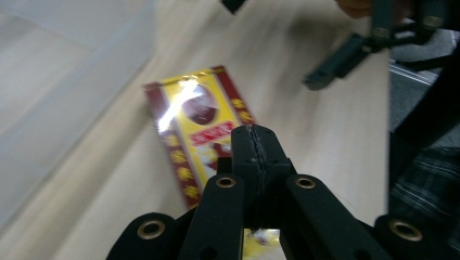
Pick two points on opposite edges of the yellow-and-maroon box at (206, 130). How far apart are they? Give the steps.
Real size ≈ 5.4 cm
Edges: (166, 147), (250, 114)
Size in pixels = √((250 − 166)² + (147 − 114)²) = 90 px
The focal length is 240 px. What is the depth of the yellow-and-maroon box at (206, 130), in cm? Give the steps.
Depth = focal length × real size / size in pixels = 240 × 5.4 / 90 = 14.4 cm
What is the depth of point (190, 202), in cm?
11.1
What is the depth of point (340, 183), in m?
0.16
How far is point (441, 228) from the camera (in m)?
0.21
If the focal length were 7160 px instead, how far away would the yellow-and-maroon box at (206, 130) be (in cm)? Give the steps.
Depth = focal length × real size / size in pixels = 7160 × 5.4 / 90 = 429.6 cm
